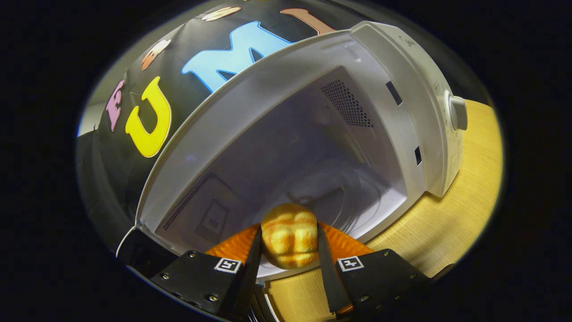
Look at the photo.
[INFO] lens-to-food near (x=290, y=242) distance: 106 mm
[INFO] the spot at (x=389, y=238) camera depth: 137 mm
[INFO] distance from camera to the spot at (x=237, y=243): 94 mm
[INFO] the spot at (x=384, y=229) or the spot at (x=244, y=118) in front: the spot at (x=244, y=118)
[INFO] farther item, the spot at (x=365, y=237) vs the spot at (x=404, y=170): the spot at (x=365, y=237)
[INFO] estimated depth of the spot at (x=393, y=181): 147 mm
